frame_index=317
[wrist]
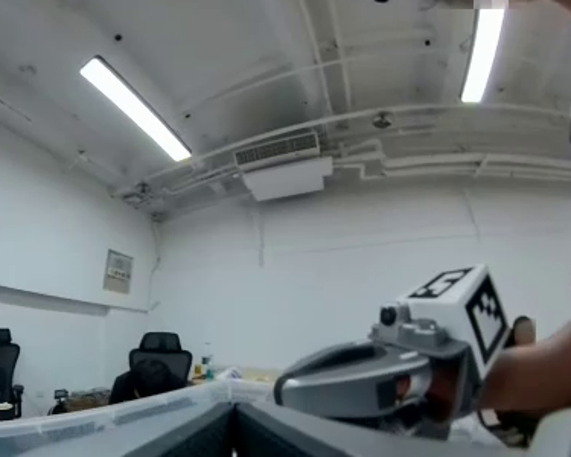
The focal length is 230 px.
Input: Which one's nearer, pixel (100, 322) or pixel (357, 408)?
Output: pixel (357, 408)
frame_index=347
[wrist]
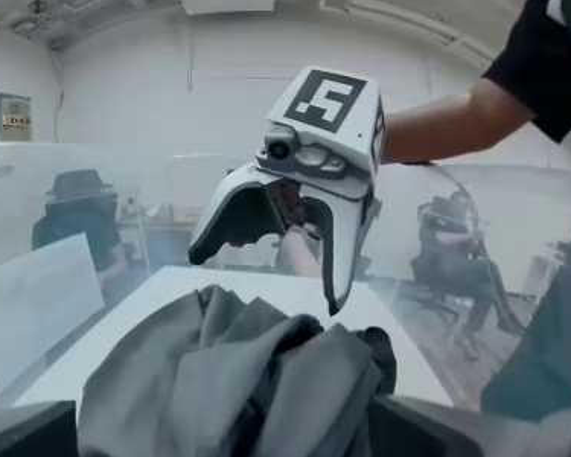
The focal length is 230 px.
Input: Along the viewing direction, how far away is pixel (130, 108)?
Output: around 2.21m
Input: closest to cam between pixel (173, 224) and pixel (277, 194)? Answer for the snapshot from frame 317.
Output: pixel (277, 194)
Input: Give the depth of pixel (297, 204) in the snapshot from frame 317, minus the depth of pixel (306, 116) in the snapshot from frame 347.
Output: 2.97m
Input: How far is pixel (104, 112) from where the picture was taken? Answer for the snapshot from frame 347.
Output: around 2.15m
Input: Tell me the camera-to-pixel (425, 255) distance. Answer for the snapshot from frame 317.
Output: around 2.55m
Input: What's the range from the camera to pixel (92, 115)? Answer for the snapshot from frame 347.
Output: around 2.13m
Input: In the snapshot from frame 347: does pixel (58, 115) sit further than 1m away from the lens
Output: yes
